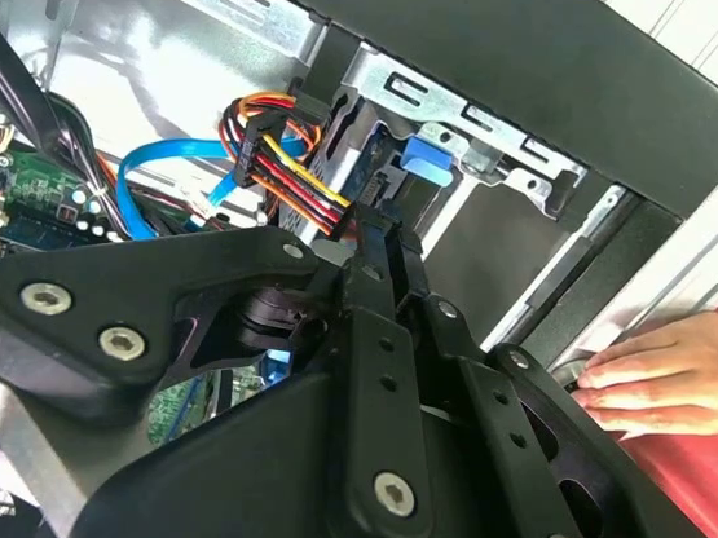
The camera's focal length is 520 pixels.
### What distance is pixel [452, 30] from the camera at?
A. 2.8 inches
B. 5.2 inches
B

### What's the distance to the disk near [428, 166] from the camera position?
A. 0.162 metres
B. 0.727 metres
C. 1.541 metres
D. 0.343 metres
A

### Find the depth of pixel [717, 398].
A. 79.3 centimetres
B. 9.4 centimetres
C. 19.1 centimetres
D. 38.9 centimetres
D

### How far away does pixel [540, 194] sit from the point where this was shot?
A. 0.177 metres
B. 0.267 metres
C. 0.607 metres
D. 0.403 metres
A

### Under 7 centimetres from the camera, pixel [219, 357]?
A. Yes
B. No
B

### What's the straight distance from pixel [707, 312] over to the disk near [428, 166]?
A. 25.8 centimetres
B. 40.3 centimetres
B

